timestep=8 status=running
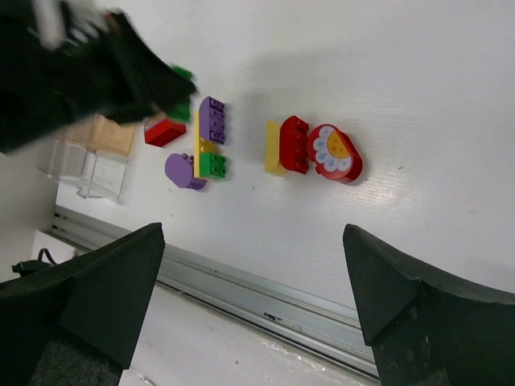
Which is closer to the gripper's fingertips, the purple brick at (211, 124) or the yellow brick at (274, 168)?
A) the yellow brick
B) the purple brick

A

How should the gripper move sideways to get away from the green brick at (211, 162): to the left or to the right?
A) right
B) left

A

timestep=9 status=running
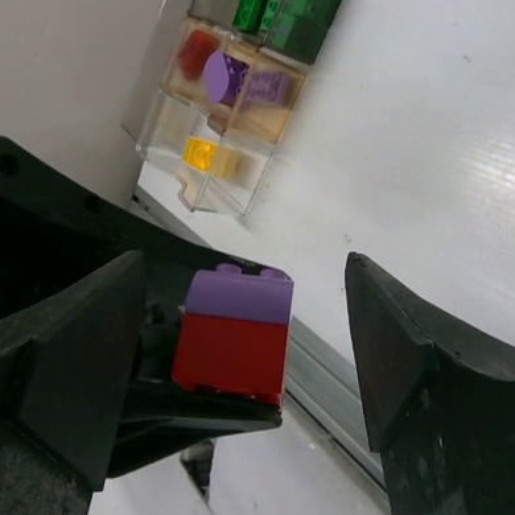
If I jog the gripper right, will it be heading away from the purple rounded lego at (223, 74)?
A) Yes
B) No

A

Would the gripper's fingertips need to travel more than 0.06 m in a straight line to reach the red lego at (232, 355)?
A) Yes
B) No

B

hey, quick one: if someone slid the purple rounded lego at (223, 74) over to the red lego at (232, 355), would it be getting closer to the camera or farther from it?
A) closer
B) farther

A

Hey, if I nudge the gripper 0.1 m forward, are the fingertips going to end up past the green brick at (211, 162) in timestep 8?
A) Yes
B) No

B

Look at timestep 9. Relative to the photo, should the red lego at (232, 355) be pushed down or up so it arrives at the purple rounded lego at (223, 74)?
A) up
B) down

A

